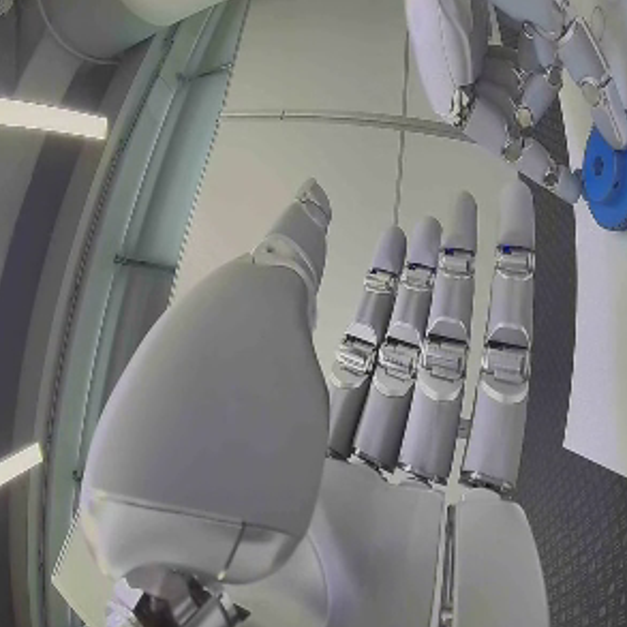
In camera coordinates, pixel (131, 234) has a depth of 165.9 cm.
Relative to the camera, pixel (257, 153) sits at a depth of 113.5 cm.
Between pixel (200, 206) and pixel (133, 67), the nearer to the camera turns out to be pixel (200, 206).
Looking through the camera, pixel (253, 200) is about 111.0 cm away.
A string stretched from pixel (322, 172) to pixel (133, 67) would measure 161.6 cm.
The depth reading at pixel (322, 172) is 104.3 cm.
